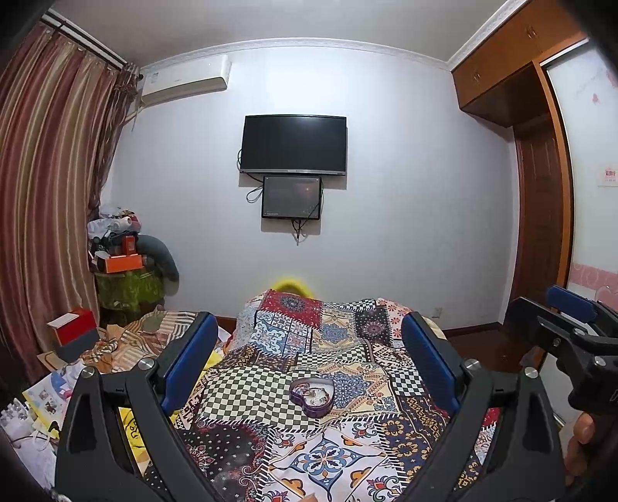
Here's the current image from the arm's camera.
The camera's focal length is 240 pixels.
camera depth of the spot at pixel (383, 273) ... 1.71 m
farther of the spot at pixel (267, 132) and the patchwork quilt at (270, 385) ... the spot at pixel (267, 132)
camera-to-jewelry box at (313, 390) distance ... 0.45 m
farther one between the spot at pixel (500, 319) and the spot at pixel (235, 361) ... the spot at pixel (500, 319)
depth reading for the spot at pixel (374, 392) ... 0.43 m
